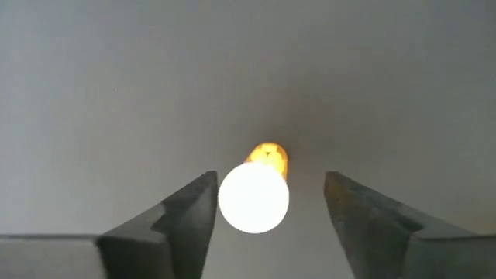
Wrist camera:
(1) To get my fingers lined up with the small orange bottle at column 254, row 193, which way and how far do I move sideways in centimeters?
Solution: left: 0.8
